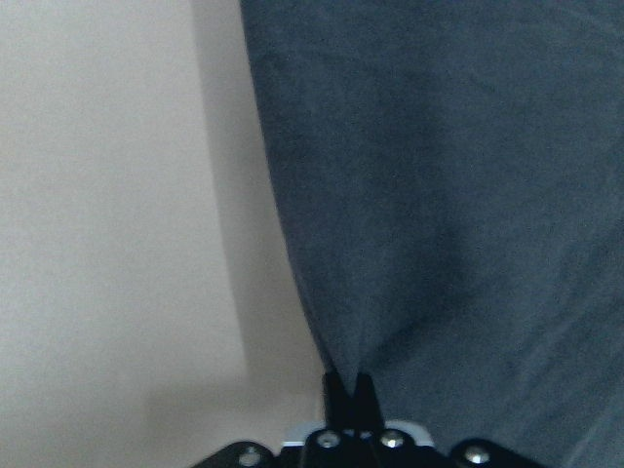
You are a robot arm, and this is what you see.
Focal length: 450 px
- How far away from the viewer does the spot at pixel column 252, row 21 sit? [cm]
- Approximately 16.2 centimeters
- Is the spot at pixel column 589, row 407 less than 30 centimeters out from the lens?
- Yes
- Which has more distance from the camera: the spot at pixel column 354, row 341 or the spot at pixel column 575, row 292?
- The spot at pixel column 575, row 292
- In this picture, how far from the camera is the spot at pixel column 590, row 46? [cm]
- Approximately 22.4 centimeters
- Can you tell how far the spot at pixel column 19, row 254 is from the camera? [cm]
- Approximately 12.7 centimeters
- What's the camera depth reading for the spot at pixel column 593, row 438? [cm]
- Approximately 20.5 centimeters
